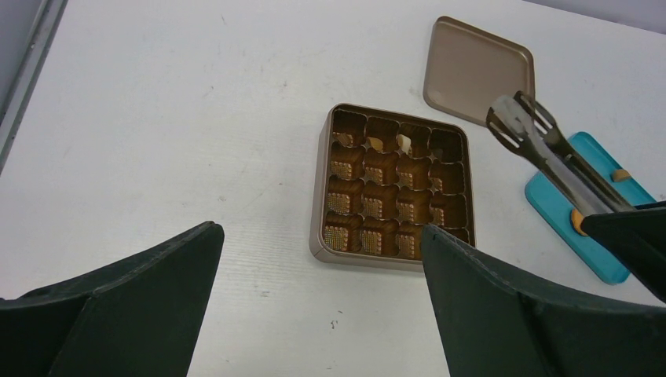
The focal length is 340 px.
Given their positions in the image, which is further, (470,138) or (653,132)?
(653,132)

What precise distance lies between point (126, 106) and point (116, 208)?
0.129 m

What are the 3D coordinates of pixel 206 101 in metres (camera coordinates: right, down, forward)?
(-0.159, -0.116, 0.432)

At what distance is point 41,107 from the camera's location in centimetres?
38.6

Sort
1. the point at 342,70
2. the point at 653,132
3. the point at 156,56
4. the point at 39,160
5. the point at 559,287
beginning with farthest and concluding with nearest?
the point at 653,132, the point at 342,70, the point at 156,56, the point at 39,160, the point at 559,287

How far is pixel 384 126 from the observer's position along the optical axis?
43.1cm

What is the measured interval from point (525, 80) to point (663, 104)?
0.306m

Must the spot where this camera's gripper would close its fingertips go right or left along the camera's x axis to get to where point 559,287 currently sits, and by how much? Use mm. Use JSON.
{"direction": "right", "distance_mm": 60}

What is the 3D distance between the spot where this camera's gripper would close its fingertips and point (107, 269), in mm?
81

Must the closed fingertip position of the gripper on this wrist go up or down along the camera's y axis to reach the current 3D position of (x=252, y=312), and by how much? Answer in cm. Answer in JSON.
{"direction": "down", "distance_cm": 11.2}

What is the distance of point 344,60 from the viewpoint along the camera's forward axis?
0.502 m

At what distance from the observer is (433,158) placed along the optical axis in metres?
0.433

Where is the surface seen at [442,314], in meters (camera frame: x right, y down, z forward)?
(0.040, 0.043, 0.120)

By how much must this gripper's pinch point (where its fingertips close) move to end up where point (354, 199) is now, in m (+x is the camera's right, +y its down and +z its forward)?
(0.034, -0.009, 0.271)

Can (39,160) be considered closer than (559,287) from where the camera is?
No

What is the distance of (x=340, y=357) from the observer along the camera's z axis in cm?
36.9

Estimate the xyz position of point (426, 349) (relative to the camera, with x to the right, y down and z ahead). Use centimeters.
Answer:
(11.1, 18.3, 39.3)

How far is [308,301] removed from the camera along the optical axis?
1.251 ft

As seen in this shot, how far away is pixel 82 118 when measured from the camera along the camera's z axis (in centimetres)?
39.2

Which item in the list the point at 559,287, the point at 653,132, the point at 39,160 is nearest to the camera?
the point at 559,287

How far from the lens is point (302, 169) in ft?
1.417

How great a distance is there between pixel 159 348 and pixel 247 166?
0.334 metres

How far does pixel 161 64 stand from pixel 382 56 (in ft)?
1.029

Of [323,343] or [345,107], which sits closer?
[323,343]

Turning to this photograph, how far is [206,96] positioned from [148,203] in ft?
0.500

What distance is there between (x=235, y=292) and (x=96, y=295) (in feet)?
1.028

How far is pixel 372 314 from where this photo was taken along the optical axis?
0.393 m
